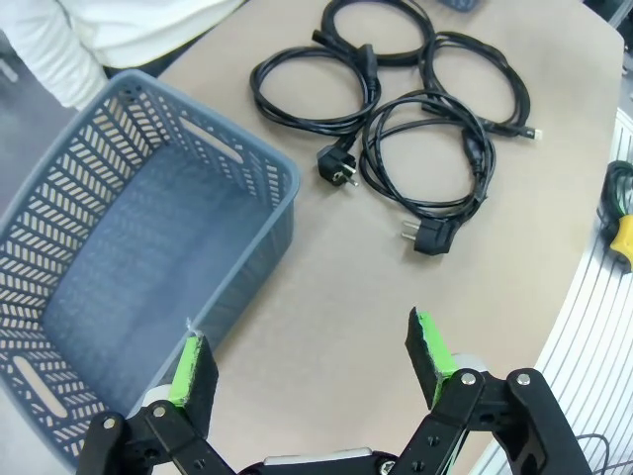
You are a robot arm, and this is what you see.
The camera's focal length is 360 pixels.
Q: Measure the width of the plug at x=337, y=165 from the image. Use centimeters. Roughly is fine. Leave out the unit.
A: 4
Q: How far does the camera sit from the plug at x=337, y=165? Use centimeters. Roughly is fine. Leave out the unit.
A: 36
